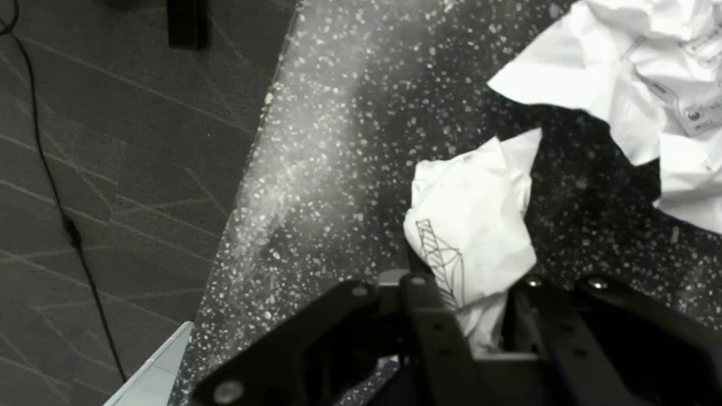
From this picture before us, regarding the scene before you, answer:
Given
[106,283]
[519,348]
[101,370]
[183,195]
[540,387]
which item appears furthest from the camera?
[101,370]

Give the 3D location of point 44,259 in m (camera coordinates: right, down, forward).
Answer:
(-0.933, 0.157, 1.212)

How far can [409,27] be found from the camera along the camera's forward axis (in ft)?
0.52

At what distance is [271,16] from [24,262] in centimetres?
102.7

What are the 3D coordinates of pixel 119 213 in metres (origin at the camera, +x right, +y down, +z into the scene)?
(-0.672, 0.024, 1.143)

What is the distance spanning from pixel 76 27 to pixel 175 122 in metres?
0.32

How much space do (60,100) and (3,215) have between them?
0.41 m

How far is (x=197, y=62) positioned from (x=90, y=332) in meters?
0.89

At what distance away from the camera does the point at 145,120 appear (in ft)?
3.49

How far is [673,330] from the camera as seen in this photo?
10.2cm

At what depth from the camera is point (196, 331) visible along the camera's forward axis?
202mm

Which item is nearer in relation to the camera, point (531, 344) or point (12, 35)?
point (531, 344)

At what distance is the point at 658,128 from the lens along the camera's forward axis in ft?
0.44

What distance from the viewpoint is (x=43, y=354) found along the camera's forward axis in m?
1.32

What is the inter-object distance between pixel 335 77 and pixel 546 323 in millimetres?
117

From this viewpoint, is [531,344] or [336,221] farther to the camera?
[336,221]

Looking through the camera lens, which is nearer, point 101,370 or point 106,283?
point 106,283

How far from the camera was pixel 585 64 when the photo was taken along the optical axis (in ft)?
0.44

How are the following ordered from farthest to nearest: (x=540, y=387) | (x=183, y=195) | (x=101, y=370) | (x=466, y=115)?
(x=101, y=370)
(x=183, y=195)
(x=466, y=115)
(x=540, y=387)

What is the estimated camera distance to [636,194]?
165 mm

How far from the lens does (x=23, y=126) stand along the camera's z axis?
1.11 metres

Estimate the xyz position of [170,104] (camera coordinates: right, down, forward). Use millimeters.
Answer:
(-487, -257, 1047)

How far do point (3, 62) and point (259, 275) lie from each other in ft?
4.29
